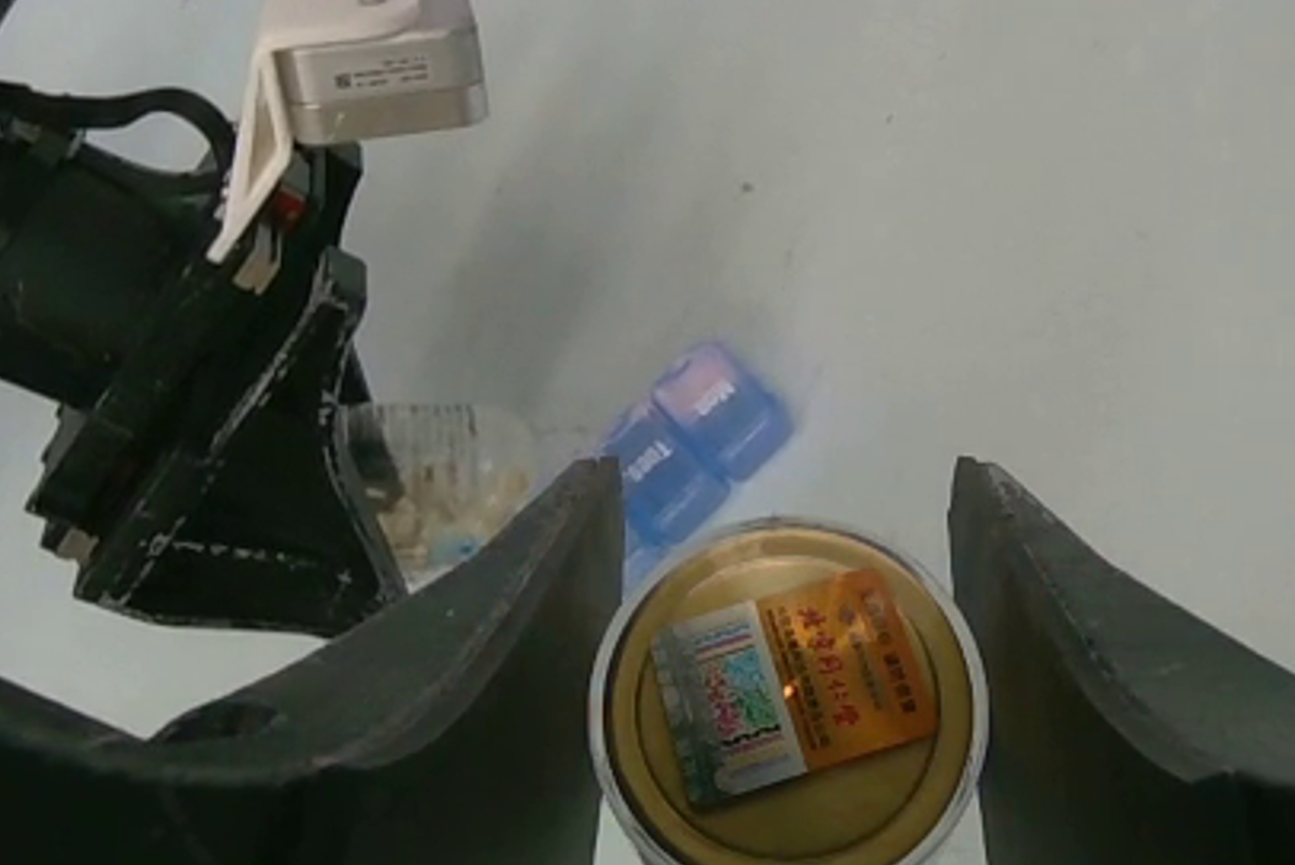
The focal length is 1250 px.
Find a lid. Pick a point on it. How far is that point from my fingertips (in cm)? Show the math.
Where the fingertips would meet: at (789, 491), depth: about 14.9 cm
Lid: at (818, 834), depth: about 11.1 cm
Ahead = object depth - fingertip depth = 11.1 - 14.9 = -3.8 cm
Right of the fingertips: about 0.3 cm
Down from the fingertips: about 2.6 cm
Straight-line distance = sqrt(ahead^2 + right^2 + down^2) = sqrt((-3.8)^2 + 0.3^2 + 2.6^2) = 4.6 cm
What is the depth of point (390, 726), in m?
0.07
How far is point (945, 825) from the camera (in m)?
0.11
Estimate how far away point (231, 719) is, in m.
0.08
